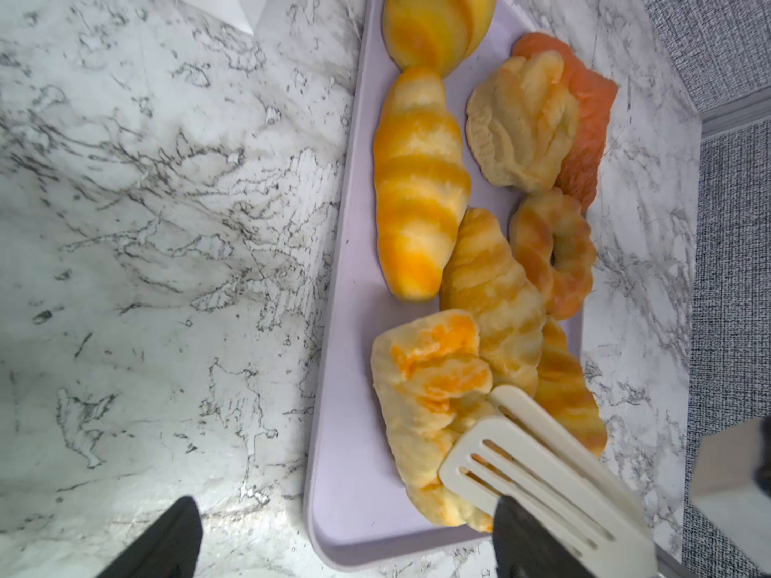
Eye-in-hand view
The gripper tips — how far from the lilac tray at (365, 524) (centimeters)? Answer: 12.4 cm
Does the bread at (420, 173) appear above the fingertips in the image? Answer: yes
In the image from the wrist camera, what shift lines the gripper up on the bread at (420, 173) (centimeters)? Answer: right 4.5 cm; up 6.9 cm
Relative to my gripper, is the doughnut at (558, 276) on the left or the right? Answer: right
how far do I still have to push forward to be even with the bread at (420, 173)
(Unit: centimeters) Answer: 14.2 cm
